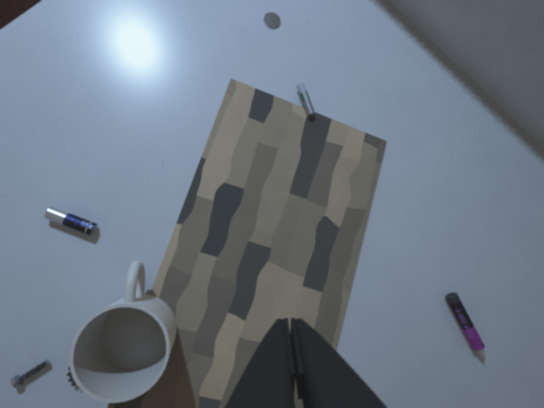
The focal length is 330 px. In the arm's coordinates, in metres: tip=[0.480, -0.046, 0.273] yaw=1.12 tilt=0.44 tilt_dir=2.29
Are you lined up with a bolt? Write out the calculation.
Bolt: at (20, 379)
Going straight down, the gripper lands at: (229, 281)
Gap right in the image ≈ -0.205 m
Gap up in the image ≈ -0.091 m
Image right, in the arm's axes = (cos(yaw), sin(yaw)) = (cos(1.12), sin(1.12)) = (0.436, 0.900)
Image up, in the arm's axes = (-sin(yaw), cos(yaw)) = (-0.900, 0.436)
Move = gap right * image right + gap up * image up = -0.205 * (0.436, 0.900) + (-0.091) * (-0.900, 0.436) = (-0.007, -0.224) m
Target = tip + move = (0.480, -0.046) + (-0.007, -0.224) = (0.473, -0.270) m
Length of the move = sqrt((-0.007)^2 + (-0.224)^2) = 0.224 m
Lined up (within 0.02 m)? 0.224 >= 0.02, so no
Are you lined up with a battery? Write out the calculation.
Battery: at (70, 220)
Going straight down, the gripper lands at: (229, 281)
Gap right in the image ≈ -0.171 m
Gap up in the image ≈ 0.067 m
Image right, in the arm's axes = (cos(yaw), sin(yaw)) = (cos(1.12), sin(1.12)) = (0.436, 0.900)
Image up, in the arm's axes = (-sin(yaw), cos(yaw)) = (-0.900, 0.436)
Move = gap right * image right + gap up * image up = -0.171 * (0.436, 0.900) + 0.067 * (-0.900, 0.436) = (-0.135, -0.125) m
Target = tip + move = (0.480, -0.046) + (-0.135, -0.125) = (0.345, -0.171) m
Length of the move = sqrt((-0.135)^2 + (-0.125)^2) = 0.184 m
Lined up (within 0.02 m)? 0.184 >= 0.02, so no
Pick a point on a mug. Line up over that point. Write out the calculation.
Mug: at (123, 344)
Going straight down, the gripper lands at: (229, 281)
Gap right in the image ≈ -0.111 m
Gap up in the image ≈ -0.064 m
Image right, in the arm's axes = (cos(yaw), sin(yaw)) = (cos(1.12), sin(1.12)) = (0.436, 0.900)
Image up, in the arm's axes = (-sin(yaw), cos(yaw)) = (-0.900, 0.436)
Move = gap right * image right + gap up * image up = -0.111 * (0.436, 0.900) + (-0.064) * (-0.900, 0.436) = (0.009, -0.128) m
Target = tip + move = (0.480, -0.046) + (0.009, -0.128) = (0.489, -0.174) m
Length of the move = sqrt(0.009^2 + (-0.128)^2) = 0.128 m
Lined up before moving (within 0.02 m)? 0.128 >= 0.02, so no
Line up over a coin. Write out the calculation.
Coin: at (272, 19)
Going straight down, the gripper lands at: (229, 281)
Gap right in the image ≈ 0.054 m
Gap up in the image ≈ 0.353 m
Image right, in the arm's axes = (cos(yaw), sin(yaw)) = (cos(1.12), sin(1.12)) = (0.436, 0.900)
Image up, in the arm's axes = (-sin(yaw), cos(yaw)) = (-0.900, 0.436)
Move = gap right * image right + gap up * image up = 0.054 * (0.436, 0.900) + 0.353 * (-0.900, 0.436) = (-0.294, 0.203) m
Target = tip + move = (0.480, -0.046) + (-0.294, 0.203) = (0.186, 0.157) m
Length of the move = sqrt((-0.294)^2 + 0.203^2) = 0.357 m
Lined up before moving (within 0.02 m)? 0.357 >= 0.02, so no
